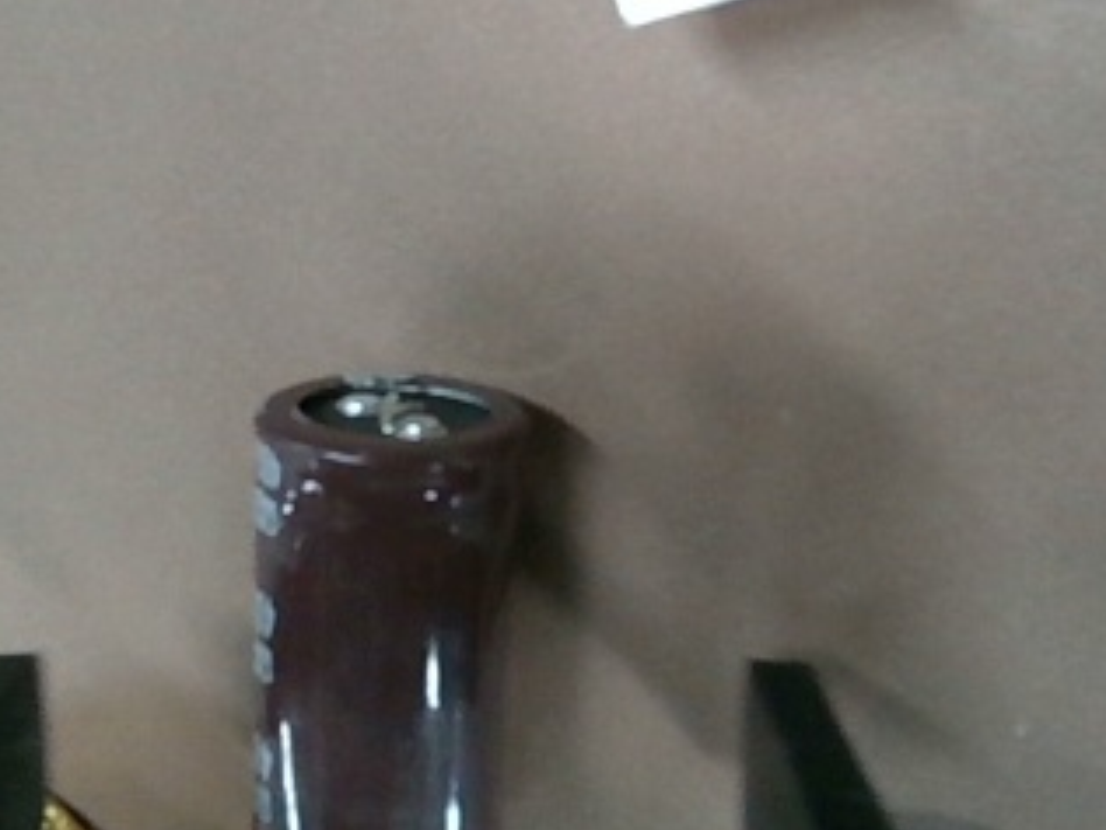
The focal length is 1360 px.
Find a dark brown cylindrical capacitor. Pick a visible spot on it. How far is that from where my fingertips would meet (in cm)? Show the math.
Where the fingertips would meet: at (391, 748), depth ≈ 16.4 cm
Dark brown cylindrical capacitor: at (383, 474), depth ≈ 13.7 cm
Ahead = object depth − fingertip depth = 13.7 − 16.4 = -2.7 cm
Right of the fingertips ≈ 0.1 cm
Down from the fingertips ≈ -3.8 cm
Straight-line distance = √(ahead² + right² + down²) = √((-2.7)² + 0.1² + (-3.8)²) = 4.7 cm
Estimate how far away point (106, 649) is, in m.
0.19
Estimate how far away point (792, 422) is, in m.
0.15
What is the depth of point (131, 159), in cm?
17.4
